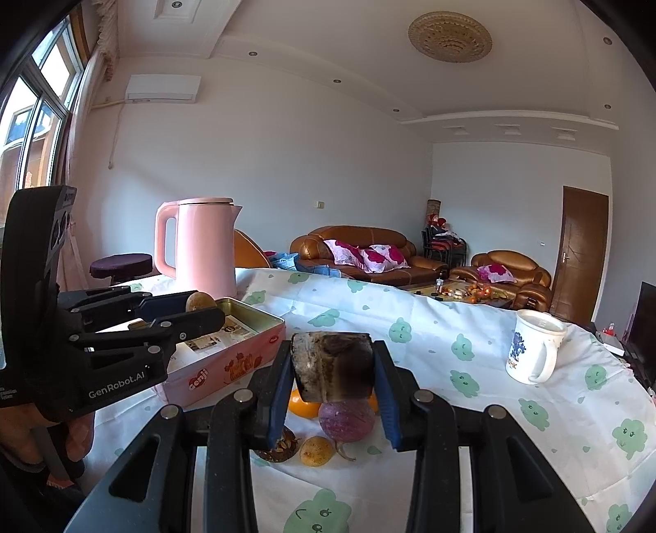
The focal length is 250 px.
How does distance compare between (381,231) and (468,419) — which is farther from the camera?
(381,231)

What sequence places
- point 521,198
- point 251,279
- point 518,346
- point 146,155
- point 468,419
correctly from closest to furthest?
point 468,419, point 518,346, point 251,279, point 146,155, point 521,198

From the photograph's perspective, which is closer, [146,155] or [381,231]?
[146,155]

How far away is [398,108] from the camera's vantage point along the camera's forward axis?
3144 millimetres

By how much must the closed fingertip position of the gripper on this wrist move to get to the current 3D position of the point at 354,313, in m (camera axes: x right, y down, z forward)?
(0.045, 0.026, 0.365)

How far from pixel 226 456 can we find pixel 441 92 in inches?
151.91

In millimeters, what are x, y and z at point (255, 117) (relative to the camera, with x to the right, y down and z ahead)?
(-854, -1852, 2301)

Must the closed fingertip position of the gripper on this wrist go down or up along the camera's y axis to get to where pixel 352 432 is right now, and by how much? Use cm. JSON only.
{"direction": "down", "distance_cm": 9.1}

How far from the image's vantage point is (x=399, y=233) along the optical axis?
378.5 centimetres

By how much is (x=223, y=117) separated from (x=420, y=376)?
2903 millimetres

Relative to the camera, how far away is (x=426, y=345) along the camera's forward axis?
412 millimetres

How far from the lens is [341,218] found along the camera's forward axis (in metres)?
3.338

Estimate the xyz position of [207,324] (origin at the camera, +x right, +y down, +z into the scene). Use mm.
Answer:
(-84, 28, 155)

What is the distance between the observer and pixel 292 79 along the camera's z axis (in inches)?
93.70

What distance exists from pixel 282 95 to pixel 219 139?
97.7 cm

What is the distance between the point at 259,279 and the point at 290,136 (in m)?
2.689

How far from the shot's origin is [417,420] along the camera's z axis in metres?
0.069

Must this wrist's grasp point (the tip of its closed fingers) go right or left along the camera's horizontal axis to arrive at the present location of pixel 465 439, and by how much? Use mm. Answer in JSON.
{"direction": "right", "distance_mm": 42}

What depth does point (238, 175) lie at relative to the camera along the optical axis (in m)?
2.401

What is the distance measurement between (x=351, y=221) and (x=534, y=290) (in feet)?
8.918

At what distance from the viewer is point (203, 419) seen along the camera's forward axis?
0.067m

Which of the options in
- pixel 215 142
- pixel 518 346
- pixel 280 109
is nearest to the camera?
pixel 518 346

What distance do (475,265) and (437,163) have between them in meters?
2.209

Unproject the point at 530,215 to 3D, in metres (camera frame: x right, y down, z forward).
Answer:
(3.210, -1.078, 3.000)

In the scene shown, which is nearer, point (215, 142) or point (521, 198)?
point (215, 142)

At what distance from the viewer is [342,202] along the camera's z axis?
10.826ft

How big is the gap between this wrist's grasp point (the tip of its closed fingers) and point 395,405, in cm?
5.8
